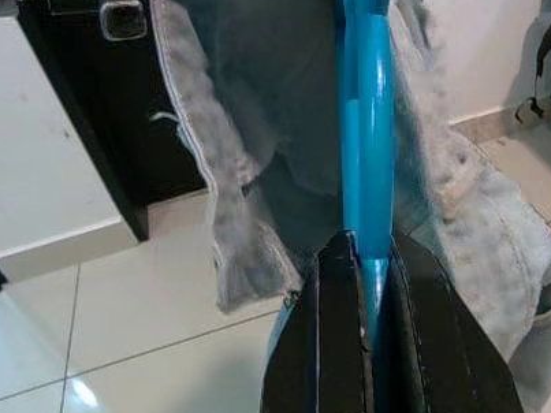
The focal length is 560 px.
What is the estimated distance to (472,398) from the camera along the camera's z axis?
6.6cm

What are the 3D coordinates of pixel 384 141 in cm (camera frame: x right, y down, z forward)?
(2.0, -1.2, 9.7)

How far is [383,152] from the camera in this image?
0.097 meters

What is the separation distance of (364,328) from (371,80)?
0.154 feet

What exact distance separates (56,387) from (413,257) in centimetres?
113.4

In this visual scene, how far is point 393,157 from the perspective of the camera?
0.099 meters

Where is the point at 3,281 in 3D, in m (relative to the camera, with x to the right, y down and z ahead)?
(-0.618, 0.167, 1.335)

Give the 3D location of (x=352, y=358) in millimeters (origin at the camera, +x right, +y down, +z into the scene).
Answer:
(10, 19, 71)

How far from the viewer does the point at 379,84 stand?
0.324 feet

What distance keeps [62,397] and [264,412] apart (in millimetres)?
1122

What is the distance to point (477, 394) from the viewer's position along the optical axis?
0.067 m

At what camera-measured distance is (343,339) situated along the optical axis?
73mm

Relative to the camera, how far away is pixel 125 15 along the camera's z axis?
0.158m

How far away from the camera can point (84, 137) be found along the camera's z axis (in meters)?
1.179

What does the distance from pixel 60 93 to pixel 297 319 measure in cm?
113.6

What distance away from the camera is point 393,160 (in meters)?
0.099
